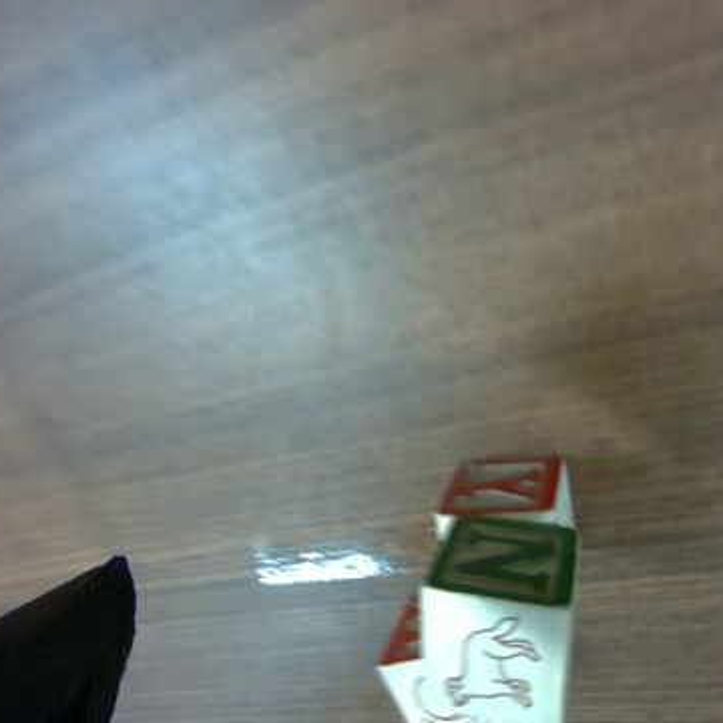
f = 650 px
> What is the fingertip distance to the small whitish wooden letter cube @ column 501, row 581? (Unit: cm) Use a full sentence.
Distance from the claw tips to the small whitish wooden letter cube @ column 501, row 581 is estimated at 4.3 centimeters.
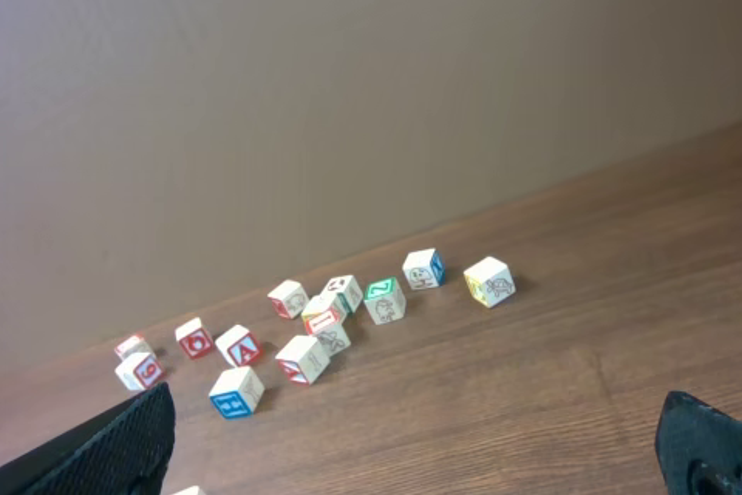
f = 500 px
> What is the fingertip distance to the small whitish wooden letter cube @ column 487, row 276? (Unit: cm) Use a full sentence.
Distance from the claw tips to the small whitish wooden letter cube @ column 487, row 276 is estimated at 35.5 centimeters.
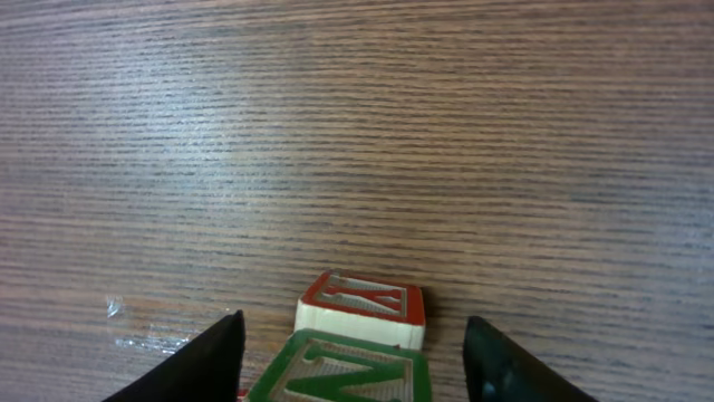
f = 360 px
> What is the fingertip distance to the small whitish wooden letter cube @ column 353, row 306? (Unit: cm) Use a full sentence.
Distance from the claw tips to the small whitish wooden letter cube @ column 353, row 306 is estimated at 1.0 centimeters.
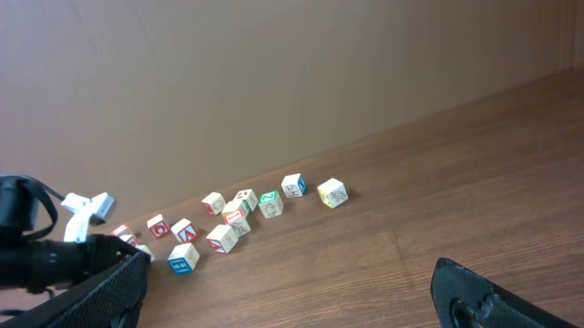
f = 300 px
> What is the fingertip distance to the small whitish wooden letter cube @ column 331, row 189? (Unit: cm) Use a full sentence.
Distance from the claw tips to the small whitish wooden letter cube @ column 331, row 189 is estimated at 35.5 centimeters.
